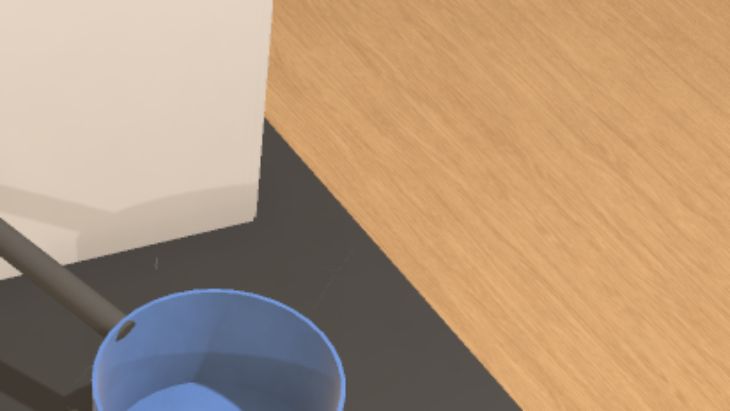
What distance separates point (645, 254) from the camera? Answer in meters.
2.7
What distance separates the pot at (195, 406) from the camera? Answer in meters.
1.3
What distance separates point (170, 101) from the camera? Answer in meters.
1.4
What distance separates point (96, 310) from the camera? Answer in meters.
1.3
What distance separates point (434, 69) from the camera? Answer in meters.
3.0
What distance separates point (709, 146) from the camera? Answer in meters.
2.9
